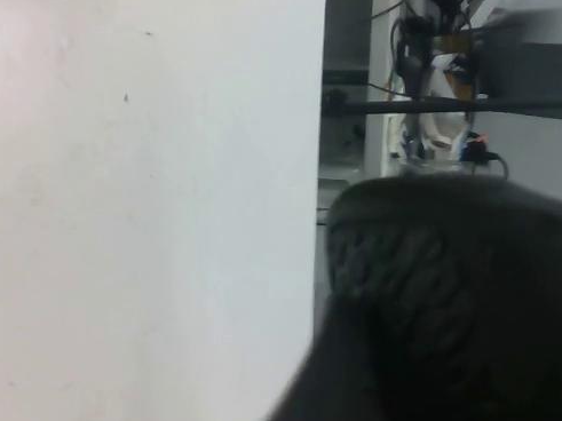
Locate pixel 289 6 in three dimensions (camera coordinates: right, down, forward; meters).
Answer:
(0.008, -0.195, 0.664)

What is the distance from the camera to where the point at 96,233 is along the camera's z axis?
382mm

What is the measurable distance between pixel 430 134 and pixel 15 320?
1.81 metres

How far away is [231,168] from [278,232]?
0.14 meters

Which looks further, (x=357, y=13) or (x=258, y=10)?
(x=357, y=13)

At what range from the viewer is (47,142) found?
339 mm

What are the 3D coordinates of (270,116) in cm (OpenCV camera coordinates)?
(-0.9, -8.7, 63.6)

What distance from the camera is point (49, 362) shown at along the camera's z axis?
1.144 feet

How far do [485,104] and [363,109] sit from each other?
0.20m

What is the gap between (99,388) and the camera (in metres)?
0.39

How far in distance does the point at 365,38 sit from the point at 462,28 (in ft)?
1.71

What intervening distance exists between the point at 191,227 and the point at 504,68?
6.624 ft

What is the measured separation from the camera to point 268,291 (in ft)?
2.16

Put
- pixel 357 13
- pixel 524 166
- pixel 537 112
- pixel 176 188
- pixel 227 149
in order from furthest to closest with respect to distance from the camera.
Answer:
pixel 524 166
pixel 357 13
pixel 537 112
pixel 227 149
pixel 176 188

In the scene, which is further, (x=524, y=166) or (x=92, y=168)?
(x=524, y=166)

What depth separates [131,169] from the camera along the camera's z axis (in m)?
0.41

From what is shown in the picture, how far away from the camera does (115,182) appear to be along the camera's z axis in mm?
396

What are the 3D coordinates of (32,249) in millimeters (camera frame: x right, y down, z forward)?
(-117, 19, 333)

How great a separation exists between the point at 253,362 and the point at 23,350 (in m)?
0.33

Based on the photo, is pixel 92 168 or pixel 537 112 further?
pixel 537 112

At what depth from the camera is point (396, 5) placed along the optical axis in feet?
5.04

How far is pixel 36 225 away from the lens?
0.34 meters

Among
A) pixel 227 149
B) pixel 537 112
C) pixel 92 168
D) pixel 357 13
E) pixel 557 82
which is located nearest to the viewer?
pixel 92 168
